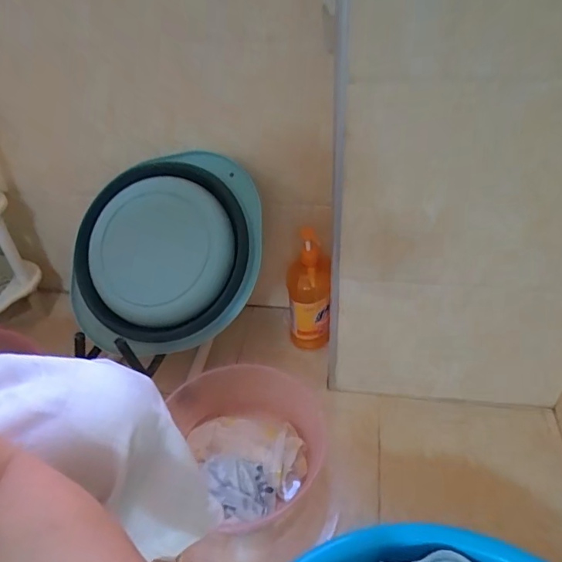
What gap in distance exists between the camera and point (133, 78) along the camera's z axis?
0.832m

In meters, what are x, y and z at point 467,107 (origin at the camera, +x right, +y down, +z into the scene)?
(0.220, -0.205, 0.535)

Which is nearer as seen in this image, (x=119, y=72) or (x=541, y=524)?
(x=541, y=524)

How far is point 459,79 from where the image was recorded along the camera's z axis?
49.9 cm

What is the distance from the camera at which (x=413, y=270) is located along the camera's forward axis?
68.9cm

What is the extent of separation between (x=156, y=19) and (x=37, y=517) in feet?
2.440

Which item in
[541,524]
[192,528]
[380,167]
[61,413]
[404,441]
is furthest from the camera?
[404,441]

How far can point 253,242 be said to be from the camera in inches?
32.40

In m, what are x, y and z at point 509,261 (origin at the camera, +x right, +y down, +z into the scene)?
(0.331, -0.029, 0.657)

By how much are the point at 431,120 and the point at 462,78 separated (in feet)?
0.199

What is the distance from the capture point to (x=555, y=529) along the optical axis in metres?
0.660

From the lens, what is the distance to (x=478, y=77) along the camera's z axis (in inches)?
20.05

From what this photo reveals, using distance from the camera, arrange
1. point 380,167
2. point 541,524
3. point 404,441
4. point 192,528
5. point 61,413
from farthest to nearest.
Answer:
point 404,441 > point 541,524 > point 380,167 > point 192,528 > point 61,413

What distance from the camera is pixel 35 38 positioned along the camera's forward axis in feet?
2.641

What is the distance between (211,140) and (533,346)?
65.5 cm

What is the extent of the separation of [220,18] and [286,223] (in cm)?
36.6

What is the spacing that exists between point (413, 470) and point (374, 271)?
1.168 ft

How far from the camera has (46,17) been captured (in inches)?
30.61

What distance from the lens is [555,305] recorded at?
2.220 ft

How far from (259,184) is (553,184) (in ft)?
1.610

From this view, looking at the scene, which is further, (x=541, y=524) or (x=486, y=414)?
(x=486, y=414)

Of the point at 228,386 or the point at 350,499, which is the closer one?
the point at 350,499

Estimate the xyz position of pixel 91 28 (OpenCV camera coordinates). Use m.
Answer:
(-0.345, -0.458, 0.823)
